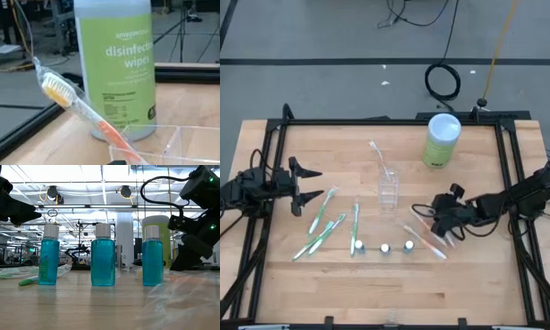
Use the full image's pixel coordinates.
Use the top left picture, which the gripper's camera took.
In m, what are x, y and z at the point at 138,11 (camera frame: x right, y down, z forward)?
(0.040, -0.096, 0.470)

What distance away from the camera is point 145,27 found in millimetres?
490

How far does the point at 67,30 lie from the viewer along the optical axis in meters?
4.319

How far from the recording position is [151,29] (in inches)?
20.26

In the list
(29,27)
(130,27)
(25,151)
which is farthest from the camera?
(29,27)

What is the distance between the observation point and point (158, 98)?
2.252ft

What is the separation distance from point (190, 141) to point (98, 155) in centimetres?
13.8

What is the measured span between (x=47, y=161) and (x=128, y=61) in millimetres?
183

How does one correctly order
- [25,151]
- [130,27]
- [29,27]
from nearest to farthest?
1. [130,27]
2. [25,151]
3. [29,27]

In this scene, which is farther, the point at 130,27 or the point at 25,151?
the point at 25,151

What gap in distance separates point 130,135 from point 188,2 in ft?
2.906

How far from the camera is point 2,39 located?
4.726 metres

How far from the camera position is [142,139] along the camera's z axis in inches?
20.67

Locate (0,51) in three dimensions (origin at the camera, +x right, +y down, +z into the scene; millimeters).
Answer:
(-1242, -346, 4316)

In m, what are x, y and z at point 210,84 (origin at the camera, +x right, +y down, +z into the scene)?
(0.224, 0.002, 0.734)

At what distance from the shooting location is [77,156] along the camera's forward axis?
1.648 ft

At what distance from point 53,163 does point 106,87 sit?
131 mm

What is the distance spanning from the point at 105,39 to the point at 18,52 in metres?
4.028

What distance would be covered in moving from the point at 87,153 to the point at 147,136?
0.322ft

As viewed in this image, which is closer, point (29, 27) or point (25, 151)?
point (25, 151)

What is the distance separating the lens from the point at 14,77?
12.152 feet

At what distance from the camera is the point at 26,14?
13.817 ft
